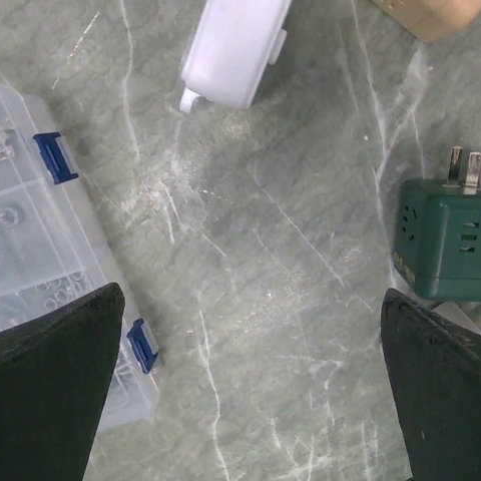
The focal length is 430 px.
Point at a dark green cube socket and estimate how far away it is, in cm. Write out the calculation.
Position in the image: (463, 230)
Edge pixels: (458, 300), (469, 189)
Apparent size = sqrt((469 - 458)^2 + (300 - 189)^2) = 112 px
Real size: about 5.8 cm
Depth = focal length * real size / apparent size = 430 * 5.8 / 112 = 22.3 cm
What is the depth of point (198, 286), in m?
0.285
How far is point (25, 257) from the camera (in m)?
0.235
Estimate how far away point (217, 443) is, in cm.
32.1
